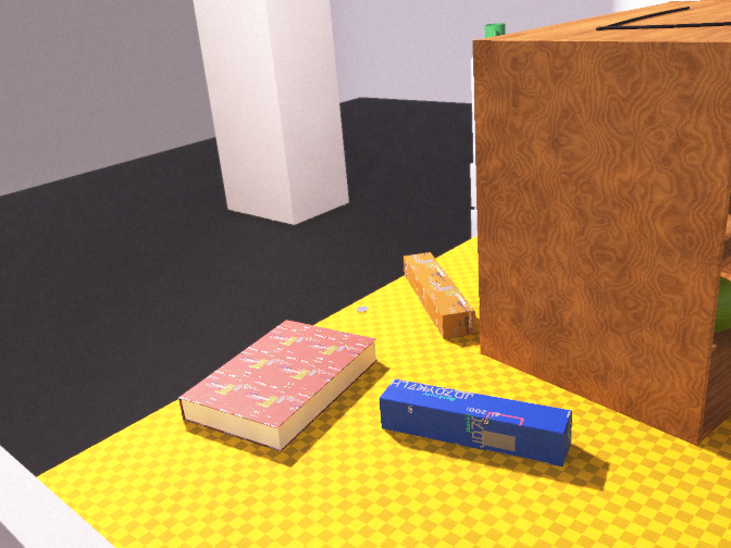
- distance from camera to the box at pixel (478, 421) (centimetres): 71.5
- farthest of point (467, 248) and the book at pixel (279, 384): point (467, 248)
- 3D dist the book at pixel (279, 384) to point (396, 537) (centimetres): 25.2
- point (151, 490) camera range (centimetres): 70.9
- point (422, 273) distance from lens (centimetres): 106.5
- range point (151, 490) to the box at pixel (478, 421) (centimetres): 33.3
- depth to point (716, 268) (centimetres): 63.4
